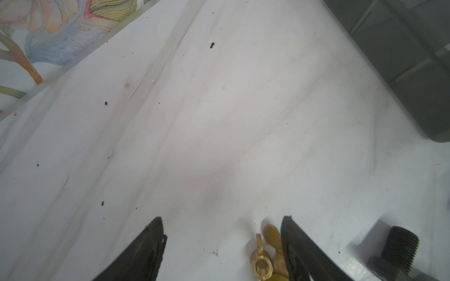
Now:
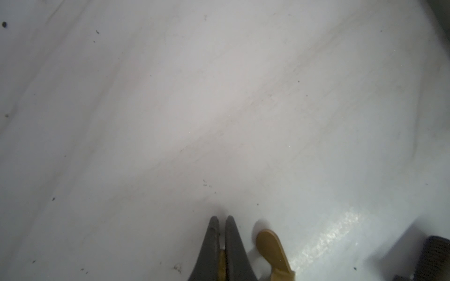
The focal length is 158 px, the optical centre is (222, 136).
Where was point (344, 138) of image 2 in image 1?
[322, 159]
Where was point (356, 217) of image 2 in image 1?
[336, 214]
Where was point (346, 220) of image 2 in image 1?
[329, 217]
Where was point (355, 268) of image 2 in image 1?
[339, 252]
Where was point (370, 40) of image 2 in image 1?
[334, 92]
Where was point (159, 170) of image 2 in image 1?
[200, 187]
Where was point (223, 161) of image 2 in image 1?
[241, 179]
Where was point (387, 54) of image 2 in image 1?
[347, 100]
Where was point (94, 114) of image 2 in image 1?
[159, 153]
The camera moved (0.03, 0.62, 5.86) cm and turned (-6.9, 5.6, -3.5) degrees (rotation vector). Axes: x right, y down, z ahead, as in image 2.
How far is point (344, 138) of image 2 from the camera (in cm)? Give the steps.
Match in image 1: (322, 159)
Lens distortion: small
Without the rotation = (322, 159) rotated by (6.9, -5.6, 3.5) degrees = (300, 144)
Shift in x = 300 - 344 = -44 px
Pixels from centre = 300 - 222 = 78 px
Depth = (focal length * move right - pixels from centre * move ahead) / shift = (158 * 0.03 - 78 * 5.86) / (-44) = (4.74 - 457.08) / (-44) = -452.34 / (-44) = 10.3 cm
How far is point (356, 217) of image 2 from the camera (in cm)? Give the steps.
Match in image 1: (336, 214)
Lens distortion: small, but non-square pixels can throw off triangulation
Estimated depth ~ 9.7 cm
